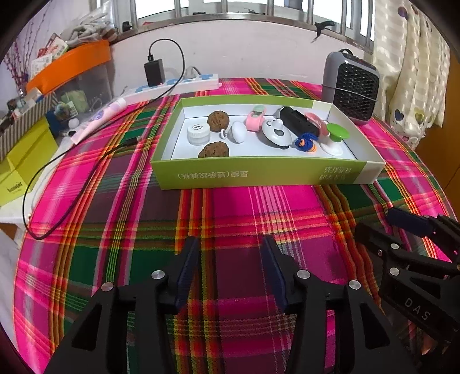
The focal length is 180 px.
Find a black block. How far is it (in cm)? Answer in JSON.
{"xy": [299, 121], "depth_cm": 20.5}
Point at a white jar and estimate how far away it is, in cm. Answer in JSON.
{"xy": [198, 132], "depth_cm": 18.6}
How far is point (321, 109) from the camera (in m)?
0.234
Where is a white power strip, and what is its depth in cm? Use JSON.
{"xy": [181, 86], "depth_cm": 33.3}
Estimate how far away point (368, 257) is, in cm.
11.0
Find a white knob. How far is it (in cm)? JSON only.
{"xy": [238, 132], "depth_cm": 19.1}
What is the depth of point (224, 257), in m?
0.120
